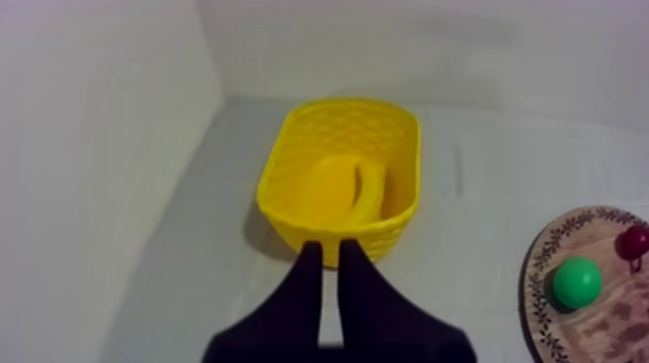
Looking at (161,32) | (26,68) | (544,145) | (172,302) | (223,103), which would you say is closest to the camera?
(26,68)

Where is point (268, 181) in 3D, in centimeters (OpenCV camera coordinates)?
(-7.1, -0.3, 47.6)

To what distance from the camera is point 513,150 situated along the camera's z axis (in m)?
0.600

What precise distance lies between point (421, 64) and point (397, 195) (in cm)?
25.9

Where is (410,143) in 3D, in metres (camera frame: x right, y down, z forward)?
(0.121, -0.057, 0.513)

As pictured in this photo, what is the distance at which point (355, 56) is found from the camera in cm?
65.2

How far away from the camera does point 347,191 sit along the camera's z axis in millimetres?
579

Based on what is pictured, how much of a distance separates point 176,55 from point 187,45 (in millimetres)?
44

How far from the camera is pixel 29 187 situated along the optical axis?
326mm

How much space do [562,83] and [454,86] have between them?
0.219m

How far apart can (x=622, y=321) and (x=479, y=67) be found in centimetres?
48.8

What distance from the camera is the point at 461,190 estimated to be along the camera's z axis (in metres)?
0.562

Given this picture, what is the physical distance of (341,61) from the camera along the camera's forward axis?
66.3 cm

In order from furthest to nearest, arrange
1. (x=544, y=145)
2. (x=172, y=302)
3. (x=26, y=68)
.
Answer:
(x=544, y=145) > (x=172, y=302) > (x=26, y=68)

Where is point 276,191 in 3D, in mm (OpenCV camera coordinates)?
(-64, 10, 501)

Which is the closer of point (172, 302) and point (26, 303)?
point (26, 303)

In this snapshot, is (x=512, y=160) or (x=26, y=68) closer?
(x=26, y=68)

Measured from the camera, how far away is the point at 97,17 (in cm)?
39.3

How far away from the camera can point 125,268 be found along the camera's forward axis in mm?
501

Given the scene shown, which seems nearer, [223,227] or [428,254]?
[428,254]

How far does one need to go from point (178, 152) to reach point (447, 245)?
1.553ft

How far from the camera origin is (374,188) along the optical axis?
22.65 inches

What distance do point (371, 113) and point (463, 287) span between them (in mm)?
284
